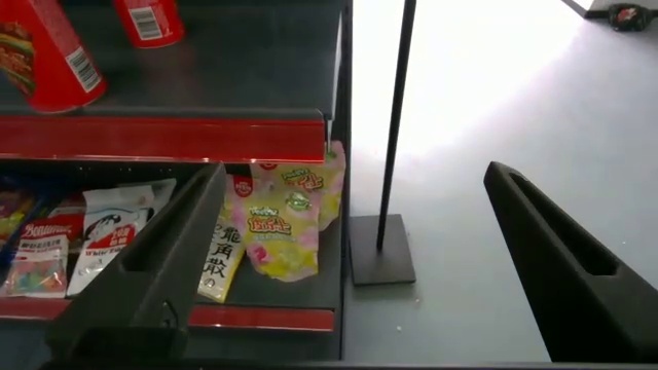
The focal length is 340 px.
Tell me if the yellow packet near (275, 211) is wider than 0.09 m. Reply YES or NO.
YES
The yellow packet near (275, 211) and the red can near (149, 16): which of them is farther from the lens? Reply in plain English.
Of the pair the yellow packet near (275, 211) and the red can near (149, 16), the one farther out is the yellow packet.
